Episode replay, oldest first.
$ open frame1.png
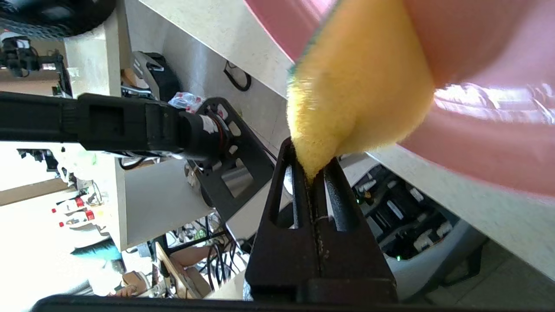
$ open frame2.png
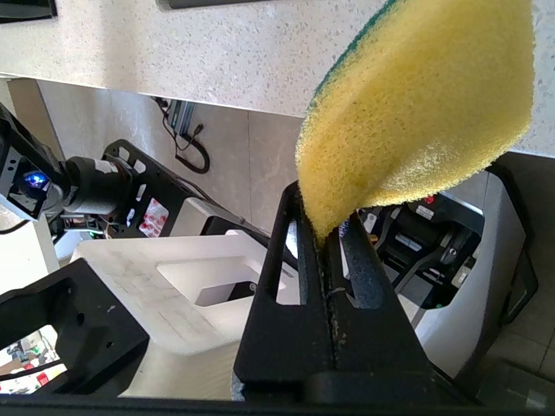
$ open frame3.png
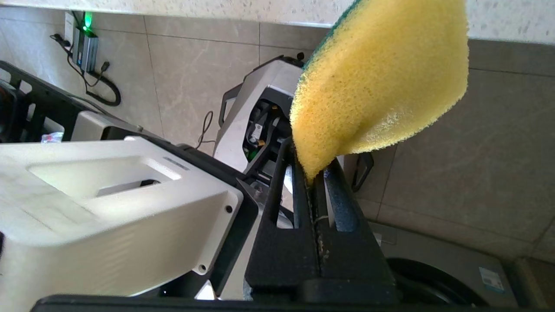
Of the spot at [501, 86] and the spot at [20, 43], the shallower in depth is the spot at [501, 86].
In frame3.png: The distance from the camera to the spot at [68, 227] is 178mm.
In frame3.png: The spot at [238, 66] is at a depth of 1217mm.
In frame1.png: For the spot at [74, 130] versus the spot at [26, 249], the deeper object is the spot at [26, 249].
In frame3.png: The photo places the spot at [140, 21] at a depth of 1315mm.
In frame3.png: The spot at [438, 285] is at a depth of 890mm.
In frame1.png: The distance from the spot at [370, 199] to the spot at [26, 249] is 3447mm.
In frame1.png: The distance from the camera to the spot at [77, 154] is 1310mm.
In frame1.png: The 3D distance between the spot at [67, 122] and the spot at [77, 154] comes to 1205mm.
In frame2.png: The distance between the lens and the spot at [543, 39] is 220mm.
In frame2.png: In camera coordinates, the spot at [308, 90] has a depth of 336mm.
